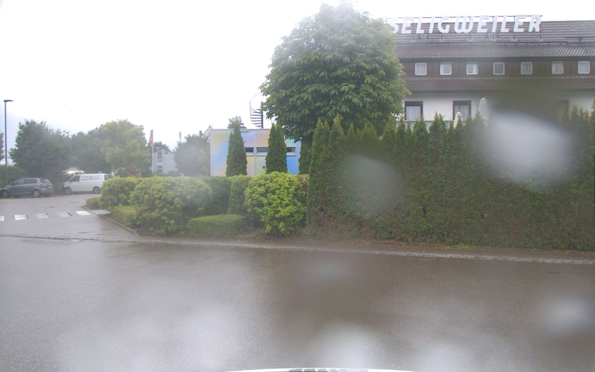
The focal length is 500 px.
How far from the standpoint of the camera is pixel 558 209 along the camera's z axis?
10.9 m

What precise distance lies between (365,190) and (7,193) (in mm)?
38045

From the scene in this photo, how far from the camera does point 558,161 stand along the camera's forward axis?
11.0m

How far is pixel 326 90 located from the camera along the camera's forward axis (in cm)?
1650

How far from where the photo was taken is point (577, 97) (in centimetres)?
3283

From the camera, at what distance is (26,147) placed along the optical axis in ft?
157

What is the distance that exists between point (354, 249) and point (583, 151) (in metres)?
5.38

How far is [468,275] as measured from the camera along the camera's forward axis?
1155cm

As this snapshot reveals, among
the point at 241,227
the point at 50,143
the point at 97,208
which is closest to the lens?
the point at 241,227

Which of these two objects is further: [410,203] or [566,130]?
[410,203]

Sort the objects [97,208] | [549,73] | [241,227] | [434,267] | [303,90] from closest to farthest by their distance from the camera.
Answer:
[434,267], [241,227], [303,90], [97,208], [549,73]

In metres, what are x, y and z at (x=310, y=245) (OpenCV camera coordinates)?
(0.22, 1.55, 12.92)

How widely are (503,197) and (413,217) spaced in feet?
6.86

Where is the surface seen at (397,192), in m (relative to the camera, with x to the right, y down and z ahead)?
(2.34, 0.23, 12.30)

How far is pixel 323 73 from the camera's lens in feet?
53.5

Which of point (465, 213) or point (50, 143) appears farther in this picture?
point (50, 143)

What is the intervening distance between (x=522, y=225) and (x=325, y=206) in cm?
467

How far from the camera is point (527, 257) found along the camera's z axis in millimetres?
10176

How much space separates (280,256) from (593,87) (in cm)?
2816

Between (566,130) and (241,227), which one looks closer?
(566,130)

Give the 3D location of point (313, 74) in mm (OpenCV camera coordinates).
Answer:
(358, -3435, 16699)

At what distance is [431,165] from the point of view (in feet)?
39.2

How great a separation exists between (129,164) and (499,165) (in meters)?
20.2
